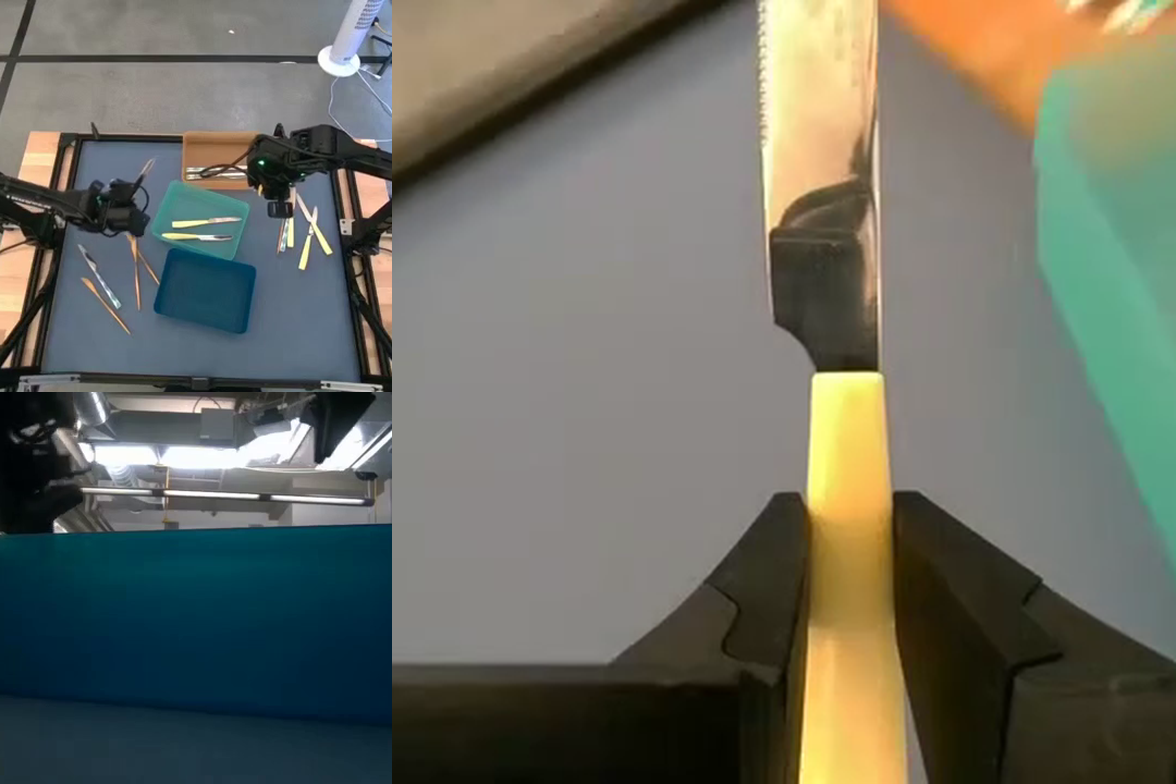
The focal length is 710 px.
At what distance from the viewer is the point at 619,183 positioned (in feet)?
0.98

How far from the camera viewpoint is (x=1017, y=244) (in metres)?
0.25

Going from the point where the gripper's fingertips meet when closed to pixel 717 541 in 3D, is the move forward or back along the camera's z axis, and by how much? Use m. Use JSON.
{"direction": "forward", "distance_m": 0.120}

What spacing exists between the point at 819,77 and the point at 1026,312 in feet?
0.55

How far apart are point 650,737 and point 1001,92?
27.8 cm

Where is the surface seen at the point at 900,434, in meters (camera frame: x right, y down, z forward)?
(0.038, 0.014, 0.233)

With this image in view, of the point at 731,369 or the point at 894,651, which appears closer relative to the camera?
the point at 894,651

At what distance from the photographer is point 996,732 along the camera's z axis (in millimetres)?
63

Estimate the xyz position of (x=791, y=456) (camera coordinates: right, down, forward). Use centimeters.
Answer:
(0.2, 2.1, 23.6)

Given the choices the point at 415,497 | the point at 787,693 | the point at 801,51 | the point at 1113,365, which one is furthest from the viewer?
the point at 415,497

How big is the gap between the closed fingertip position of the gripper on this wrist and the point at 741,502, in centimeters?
12.7

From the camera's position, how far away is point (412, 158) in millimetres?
321

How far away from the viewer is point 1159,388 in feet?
0.73

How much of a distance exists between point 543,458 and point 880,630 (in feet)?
0.61

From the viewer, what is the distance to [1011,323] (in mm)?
241

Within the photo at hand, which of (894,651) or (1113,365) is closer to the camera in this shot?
(894,651)

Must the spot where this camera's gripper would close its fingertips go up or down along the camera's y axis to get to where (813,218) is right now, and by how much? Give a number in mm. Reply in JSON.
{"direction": "up", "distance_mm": 44}

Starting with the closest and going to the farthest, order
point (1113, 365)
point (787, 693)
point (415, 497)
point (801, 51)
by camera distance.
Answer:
point (787, 693)
point (801, 51)
point (1113, 365)
point (415, 497)

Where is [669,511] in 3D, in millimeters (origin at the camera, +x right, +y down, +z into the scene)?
(-38, 40, 236)

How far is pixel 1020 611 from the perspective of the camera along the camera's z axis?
6.9 centimetres

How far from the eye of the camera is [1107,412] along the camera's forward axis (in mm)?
222

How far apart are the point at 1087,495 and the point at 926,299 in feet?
0.28

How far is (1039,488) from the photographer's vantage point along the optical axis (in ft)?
0.71

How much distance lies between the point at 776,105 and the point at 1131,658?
0.08 meters

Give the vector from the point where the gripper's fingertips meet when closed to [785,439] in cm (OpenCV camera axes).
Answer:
(-0.9, -0.4, 13.0)

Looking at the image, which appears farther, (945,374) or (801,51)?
(945,374)

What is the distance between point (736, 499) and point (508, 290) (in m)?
0.14
